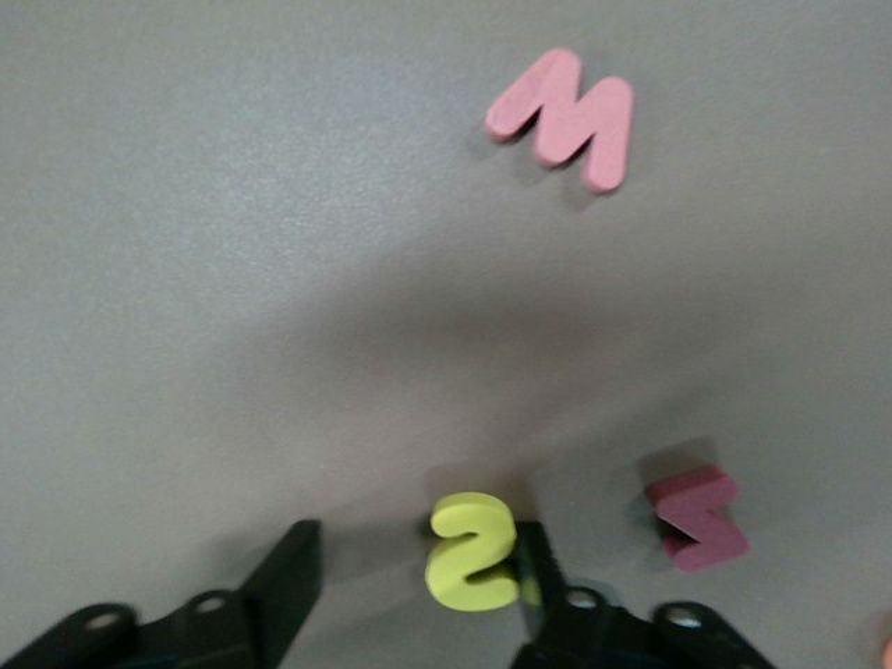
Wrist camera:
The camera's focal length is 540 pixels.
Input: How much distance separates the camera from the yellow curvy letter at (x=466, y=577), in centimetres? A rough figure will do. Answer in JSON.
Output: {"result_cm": 15}
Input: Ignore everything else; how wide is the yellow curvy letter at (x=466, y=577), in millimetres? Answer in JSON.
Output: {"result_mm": 21}
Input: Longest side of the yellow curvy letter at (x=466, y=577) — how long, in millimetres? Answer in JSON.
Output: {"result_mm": 33}
